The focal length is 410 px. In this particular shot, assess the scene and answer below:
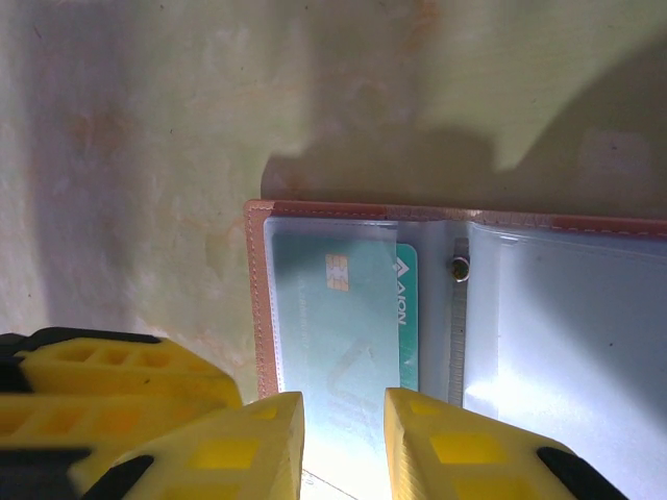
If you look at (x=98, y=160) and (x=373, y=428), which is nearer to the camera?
(x=373, y=428)

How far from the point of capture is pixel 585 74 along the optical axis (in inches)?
3.31

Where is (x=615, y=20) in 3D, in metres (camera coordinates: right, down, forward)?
(0.055, -0.046, 0.080)

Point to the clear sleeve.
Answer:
(564,333)

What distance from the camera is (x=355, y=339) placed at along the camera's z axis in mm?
122

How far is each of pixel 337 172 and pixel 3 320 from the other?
455mm

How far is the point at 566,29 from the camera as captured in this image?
8.5 centimetres

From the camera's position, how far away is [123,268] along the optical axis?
8.96 inches

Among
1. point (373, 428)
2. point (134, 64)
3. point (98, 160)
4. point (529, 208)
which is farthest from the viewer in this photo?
point (98, 160)

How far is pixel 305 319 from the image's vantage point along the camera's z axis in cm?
13.4

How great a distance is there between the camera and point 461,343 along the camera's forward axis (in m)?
0.104

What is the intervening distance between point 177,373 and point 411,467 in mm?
84

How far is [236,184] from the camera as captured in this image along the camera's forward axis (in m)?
0.156

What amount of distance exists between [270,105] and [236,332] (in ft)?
0.314

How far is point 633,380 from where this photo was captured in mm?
83

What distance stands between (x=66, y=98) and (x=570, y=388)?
0.897 ft

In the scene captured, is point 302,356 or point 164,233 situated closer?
point 302,356

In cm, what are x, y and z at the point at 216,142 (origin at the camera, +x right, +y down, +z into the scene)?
(-4.7, -4.2, 15.8)
